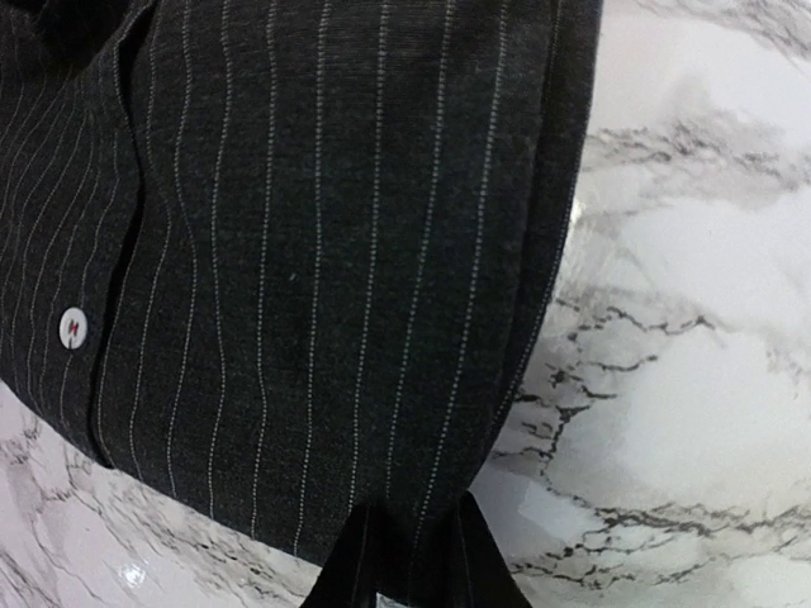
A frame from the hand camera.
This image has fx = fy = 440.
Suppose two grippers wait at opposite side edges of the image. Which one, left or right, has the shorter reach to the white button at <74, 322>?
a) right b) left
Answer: b
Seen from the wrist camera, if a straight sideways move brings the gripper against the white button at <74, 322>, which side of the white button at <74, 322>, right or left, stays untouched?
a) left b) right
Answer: a
